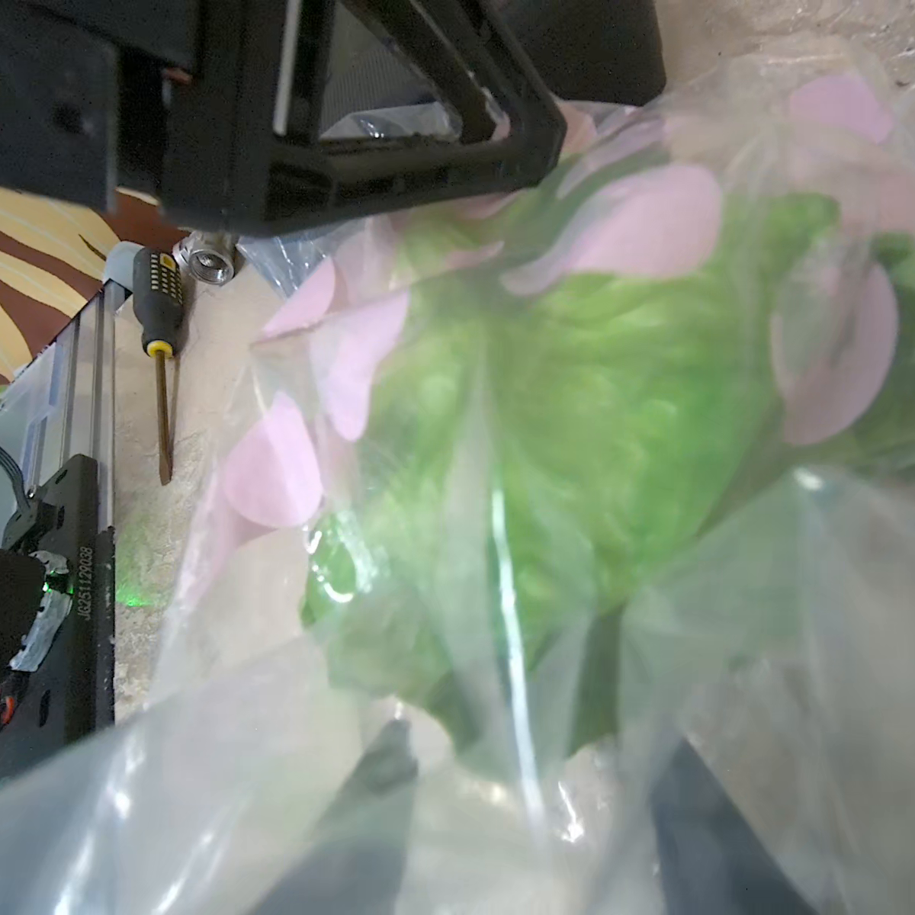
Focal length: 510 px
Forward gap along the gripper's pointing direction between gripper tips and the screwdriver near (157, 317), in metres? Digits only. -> 0.27
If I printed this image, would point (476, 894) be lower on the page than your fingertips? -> yes
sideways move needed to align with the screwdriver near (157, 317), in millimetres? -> left by 243
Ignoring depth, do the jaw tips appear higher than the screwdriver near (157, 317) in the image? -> no
